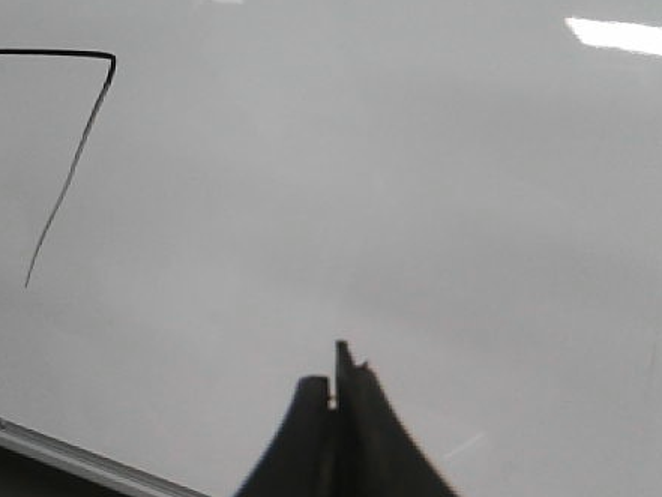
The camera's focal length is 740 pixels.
How far does the camera sit from point (192, 481)? A rough figure will do. 45 cm
How far away from the viewer does point (32, 243) sit? A rough figure will do. 45 cm
How far are point (539, 371) and point (32, 243) from each other? A rough figure will do. 30 cm
Let me know whether point (539, 371) is farther from the camera than 70 cm. Yes or no? No
How do point (604, 159) and point (63, 165) compare, which is closer to the camera? Point (604, 159)
i need the depth for point (587, 144)
A rough figure will do. 32 cm
